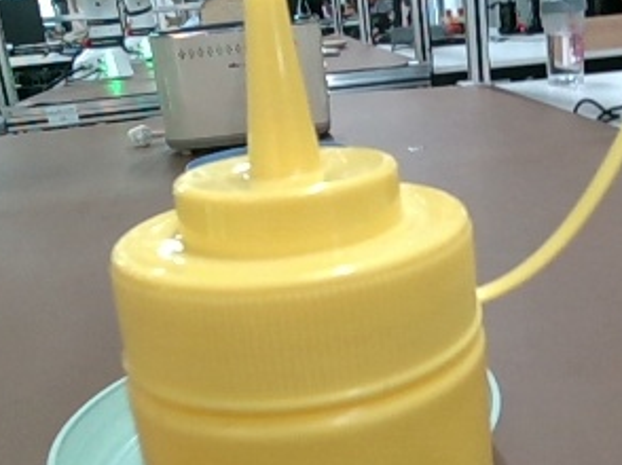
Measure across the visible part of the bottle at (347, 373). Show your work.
Physical size ~ 5.5 cm
Edge pixels: (132, 398), (483, 358)
Size in the image = sqrt((483 - 132)**2 + (398 - 358)**2) = 353 px
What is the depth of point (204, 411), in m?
0.117
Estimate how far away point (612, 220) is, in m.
0.707
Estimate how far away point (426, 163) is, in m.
1.001
